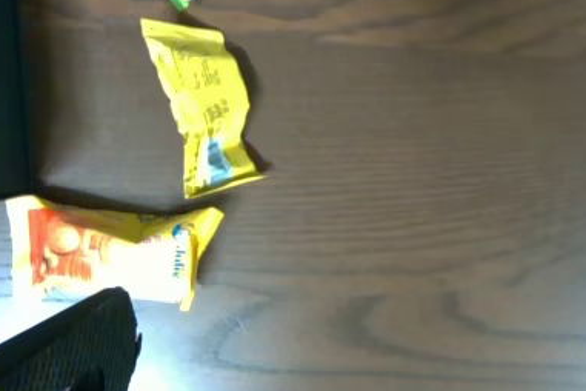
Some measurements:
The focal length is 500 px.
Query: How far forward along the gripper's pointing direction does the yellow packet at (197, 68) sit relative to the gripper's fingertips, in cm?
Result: The yellow packet at (197, 68): 22.3 centimeters.
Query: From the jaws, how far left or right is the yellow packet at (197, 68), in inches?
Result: 4.2 inches to the left or so.
